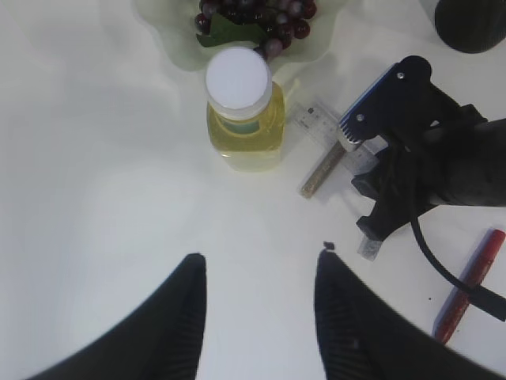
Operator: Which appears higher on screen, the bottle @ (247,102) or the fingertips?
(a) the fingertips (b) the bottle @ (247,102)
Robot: (b)
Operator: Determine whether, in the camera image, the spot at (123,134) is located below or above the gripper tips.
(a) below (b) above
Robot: (b)
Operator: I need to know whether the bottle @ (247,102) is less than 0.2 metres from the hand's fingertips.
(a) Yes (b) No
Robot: (a)
